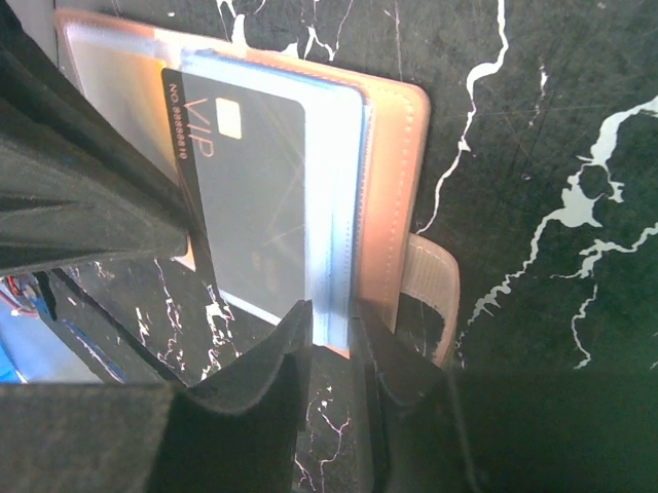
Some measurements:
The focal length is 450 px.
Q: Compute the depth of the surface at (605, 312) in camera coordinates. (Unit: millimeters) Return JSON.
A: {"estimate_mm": 104}
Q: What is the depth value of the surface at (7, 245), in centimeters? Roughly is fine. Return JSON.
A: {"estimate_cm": 15}
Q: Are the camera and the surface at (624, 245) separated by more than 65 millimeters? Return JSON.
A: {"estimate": true}
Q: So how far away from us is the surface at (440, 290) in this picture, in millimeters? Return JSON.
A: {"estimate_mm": 130}
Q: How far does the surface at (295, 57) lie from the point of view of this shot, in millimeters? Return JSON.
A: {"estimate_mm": 125}
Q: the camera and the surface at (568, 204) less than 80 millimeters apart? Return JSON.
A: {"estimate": false}
